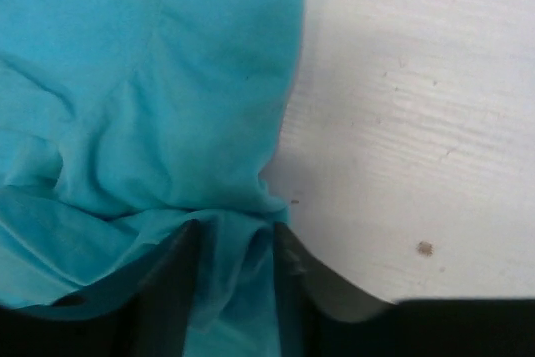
To grasp the teal t-shirt @ x=132, y=70, the jaws have to slide left.
Moving straight along its axis, the tool tip reaches the level of the teal t-shirt @ x=132, y=70 after 5.1 cm.
